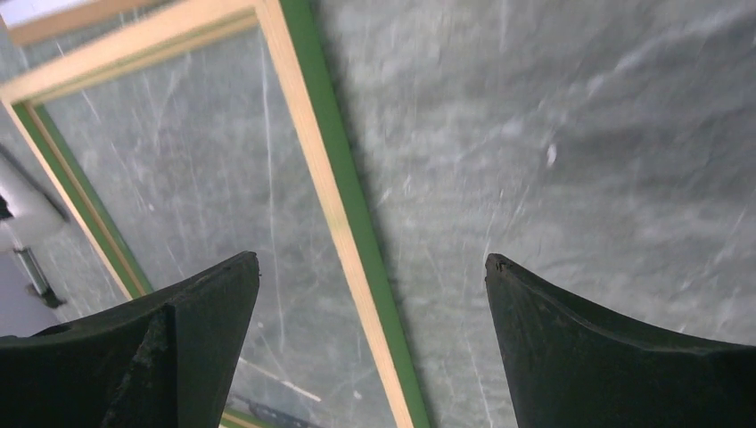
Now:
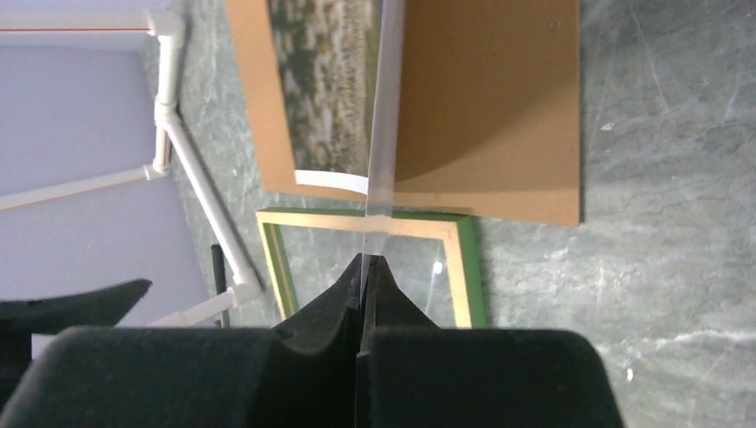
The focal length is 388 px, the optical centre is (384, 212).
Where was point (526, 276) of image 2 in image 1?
[394, 45]
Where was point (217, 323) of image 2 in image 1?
[31, 287]
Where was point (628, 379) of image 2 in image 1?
[550, 162]
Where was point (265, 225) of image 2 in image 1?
[17, 108]
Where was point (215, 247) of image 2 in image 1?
out of view
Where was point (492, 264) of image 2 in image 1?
[342, 45]
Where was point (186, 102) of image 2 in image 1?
out of view
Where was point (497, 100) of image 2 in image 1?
out of view
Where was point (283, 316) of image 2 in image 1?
[95, 243]
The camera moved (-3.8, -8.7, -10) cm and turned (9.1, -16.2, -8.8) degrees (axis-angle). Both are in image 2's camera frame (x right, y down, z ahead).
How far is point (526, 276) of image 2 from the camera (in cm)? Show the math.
Same point in image 1: (394, 45)
Lens distortion: small
Corrected for the turn = (394, 45) rotated by (-9.1, 16.2, 8.8) degrees = (525, 119)
Parallax in y = 119 - 276 = -157 px
Pixels from centre = 119 - 212 = -93 px
Depth = (focal length * move down - pixels from centre * move ahead) / parallax = (388 * (-8.7) - (-93) * (-10)) / (-157) = (-3375.6 - 930) / (-157) = -4305.6 / (-157) = 27.4 cm
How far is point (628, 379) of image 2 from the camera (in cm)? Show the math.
Same point in image 1: (550, 162)
Lens distortion: small
Corrected for the turn = (550, 162) rotated by (-9.1, 16.2, 8.8) degrees = (703, 261)
Parallax in y = 261 - 379 = -118 px
Pixels from centre = 261 - 212 = 49 px
Depth = (focal length * move down - pixels from centre * move ahead) / parallax = (388 * (-8.7) - 49 * (-10)) / (-118) = (-3375.6 - (-490)) / (-118) = -2885.6 / (-118) = 24.5 cm
